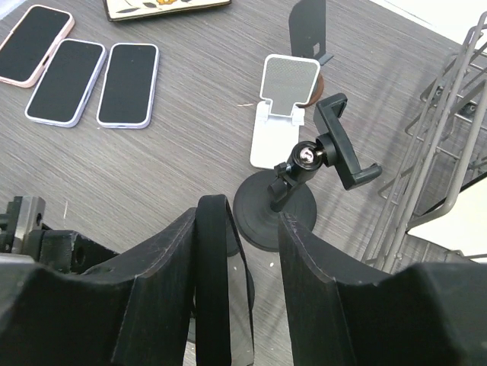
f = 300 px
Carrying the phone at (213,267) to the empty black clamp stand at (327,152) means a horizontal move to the right in the frame.
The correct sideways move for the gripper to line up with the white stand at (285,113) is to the right.
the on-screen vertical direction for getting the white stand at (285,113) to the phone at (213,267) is down
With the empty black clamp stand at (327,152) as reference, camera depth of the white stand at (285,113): farther.
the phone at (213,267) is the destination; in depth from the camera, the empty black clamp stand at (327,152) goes closer
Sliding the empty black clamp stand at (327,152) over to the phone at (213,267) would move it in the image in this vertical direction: down.
